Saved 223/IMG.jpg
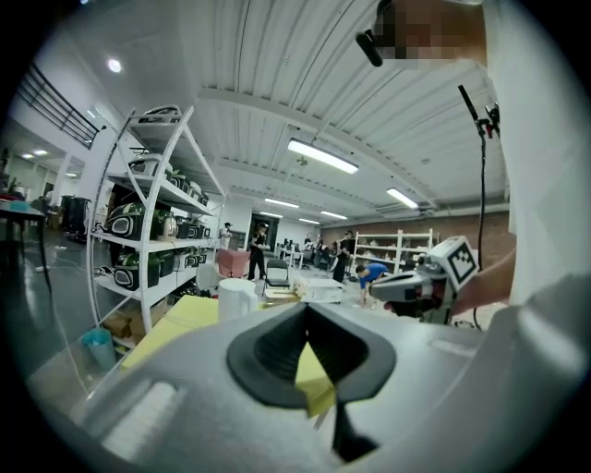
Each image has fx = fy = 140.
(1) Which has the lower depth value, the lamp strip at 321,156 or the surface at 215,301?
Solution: The surface at 215,301
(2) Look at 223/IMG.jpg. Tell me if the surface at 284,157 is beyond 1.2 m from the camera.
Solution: Yes
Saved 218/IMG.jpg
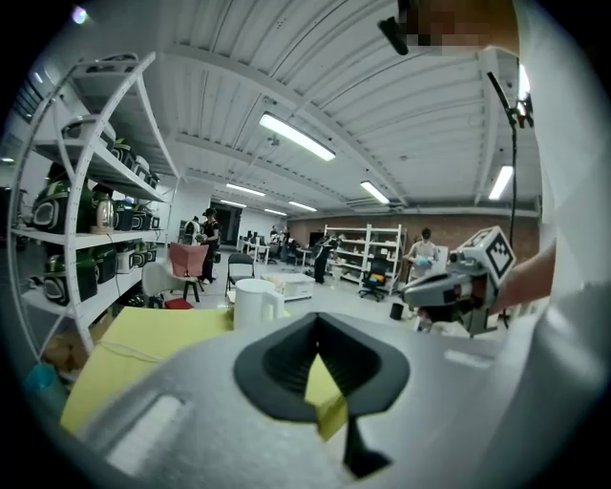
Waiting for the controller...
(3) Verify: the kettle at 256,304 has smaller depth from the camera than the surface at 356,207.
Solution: Yes
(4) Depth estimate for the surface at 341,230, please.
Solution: 5.12 m
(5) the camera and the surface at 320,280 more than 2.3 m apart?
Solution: Yes
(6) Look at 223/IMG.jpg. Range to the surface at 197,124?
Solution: 1.47 m
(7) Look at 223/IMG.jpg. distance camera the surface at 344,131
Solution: 1.76 m
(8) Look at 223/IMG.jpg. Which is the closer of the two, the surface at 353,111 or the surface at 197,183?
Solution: The surface at 353,111
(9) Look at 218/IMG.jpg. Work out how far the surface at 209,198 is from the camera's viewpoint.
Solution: 4.45 m
